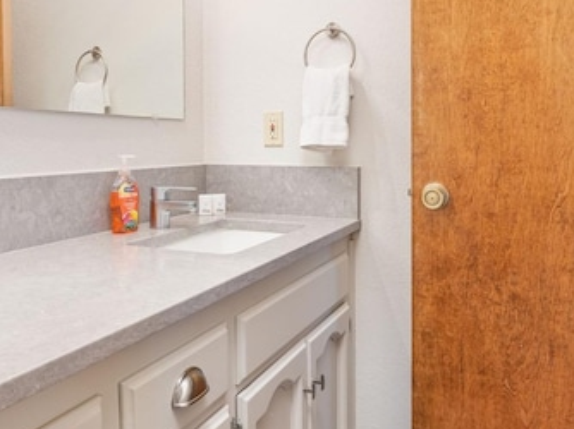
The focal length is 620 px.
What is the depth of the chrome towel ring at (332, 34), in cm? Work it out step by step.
Edges: (303, 50), (357, 50)
Actual size ≈ 15.4 cm
Apparent size = 357 − 303 = 54 px
Distance from the camera = focal length × actual size ÷ apparent size = 620 × 15.4 ÷ 54 = 176.8 cm
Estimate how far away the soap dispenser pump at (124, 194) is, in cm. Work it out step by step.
Edges: (124, 154), (124, 233)
Actual size ≈ 19.8 cm
Apparent size = 233 − 154 = 79 px
Distance from the camera = focal length × actual size ÷ apparent size = 620 × 19.8 ÷ 79 = 155.4 cm
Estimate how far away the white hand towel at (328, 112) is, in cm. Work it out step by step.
Edges: (328, 66), (324, 148)
Actual size ≈ 22.3 cm
Apparent size = √((328 − 324)² + (148 − 66)²) = 82 px
Distance from the camera = focal length × actual size ÷ apparent size = 620 × 22.3 ÷ 82 = 168.6 cm
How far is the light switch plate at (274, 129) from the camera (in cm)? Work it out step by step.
Edges: (273, 111), (273, 147)
Actual size ≈ 11.1 cm
Apparent size = 147 − 111 = 36 px
Distance from the camera = focal length × actual size ÷ apparent size = 620 × 11.1 ÷ 36 = 191.2 cm
